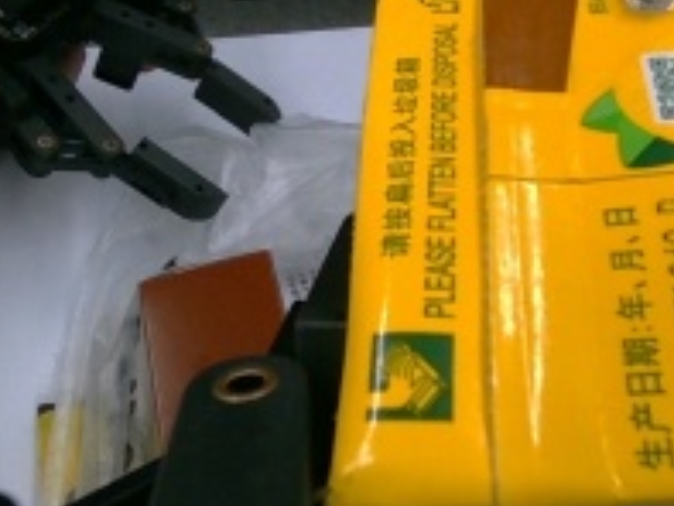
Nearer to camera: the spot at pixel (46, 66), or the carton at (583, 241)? The carton at (583, 241).
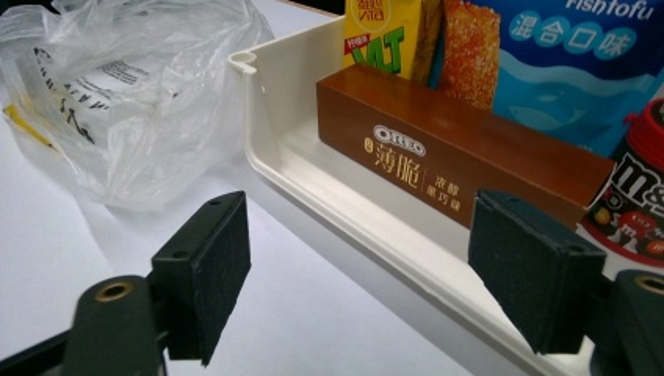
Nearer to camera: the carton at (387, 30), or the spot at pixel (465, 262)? The spot at pixel (465, 262).
